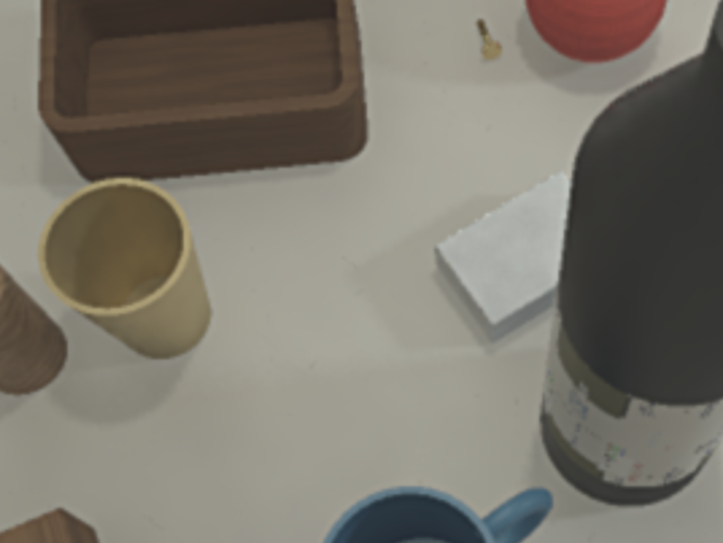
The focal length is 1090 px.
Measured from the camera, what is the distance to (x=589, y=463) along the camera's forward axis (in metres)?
0.476

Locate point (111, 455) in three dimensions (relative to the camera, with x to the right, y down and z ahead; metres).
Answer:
(-0.123, 0.093, 0.561)

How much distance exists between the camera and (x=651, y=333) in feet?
1.085

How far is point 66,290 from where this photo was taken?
526 millimetres

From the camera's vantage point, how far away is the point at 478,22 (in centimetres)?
64.1

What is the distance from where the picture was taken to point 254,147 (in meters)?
0.603

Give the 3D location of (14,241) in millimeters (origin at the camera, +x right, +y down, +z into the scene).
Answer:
(-183, -14, 620)

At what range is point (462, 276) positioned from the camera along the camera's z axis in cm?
55.4

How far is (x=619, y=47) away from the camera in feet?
1.941

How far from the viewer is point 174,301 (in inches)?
20.45

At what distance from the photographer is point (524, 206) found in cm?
56.7

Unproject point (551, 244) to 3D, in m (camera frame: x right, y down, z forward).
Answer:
(0.098, -0.014, 0.556)
